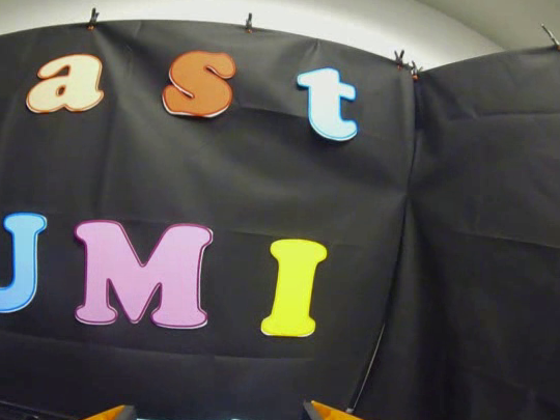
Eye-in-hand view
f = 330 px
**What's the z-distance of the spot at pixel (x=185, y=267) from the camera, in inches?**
31.8 inches

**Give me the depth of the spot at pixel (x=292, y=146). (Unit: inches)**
36.7 inches

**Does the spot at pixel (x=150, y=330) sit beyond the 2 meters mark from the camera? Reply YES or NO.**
NO

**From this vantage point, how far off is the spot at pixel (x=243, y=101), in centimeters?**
90.1 centimeters

